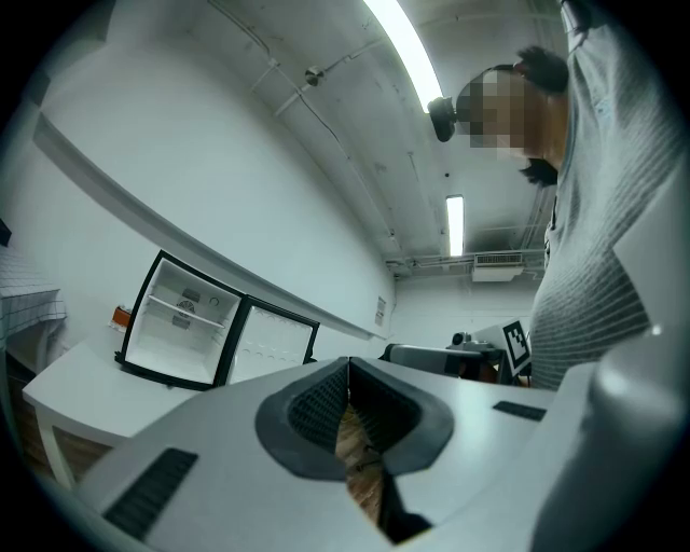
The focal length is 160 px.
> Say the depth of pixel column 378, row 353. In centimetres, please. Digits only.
325.4
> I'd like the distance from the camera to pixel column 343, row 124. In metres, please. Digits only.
1.581
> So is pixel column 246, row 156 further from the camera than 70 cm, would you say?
Yes
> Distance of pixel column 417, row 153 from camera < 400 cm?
Yes
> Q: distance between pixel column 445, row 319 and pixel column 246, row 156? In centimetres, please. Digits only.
415.7
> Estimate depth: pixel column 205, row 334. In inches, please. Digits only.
26.6
